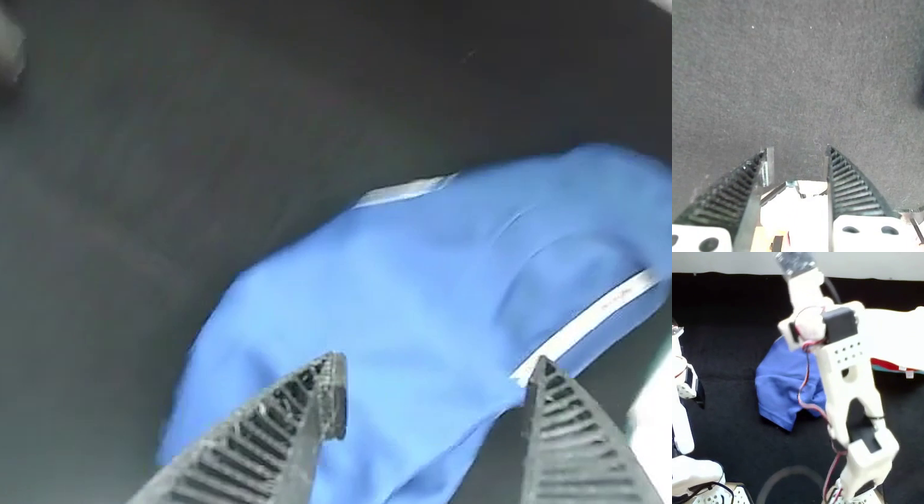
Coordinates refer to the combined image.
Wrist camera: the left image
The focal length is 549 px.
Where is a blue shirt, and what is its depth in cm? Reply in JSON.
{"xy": [463, 292], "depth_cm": 30.2}
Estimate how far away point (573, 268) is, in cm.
30.3
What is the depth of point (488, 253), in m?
0.304
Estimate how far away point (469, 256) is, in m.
0.303
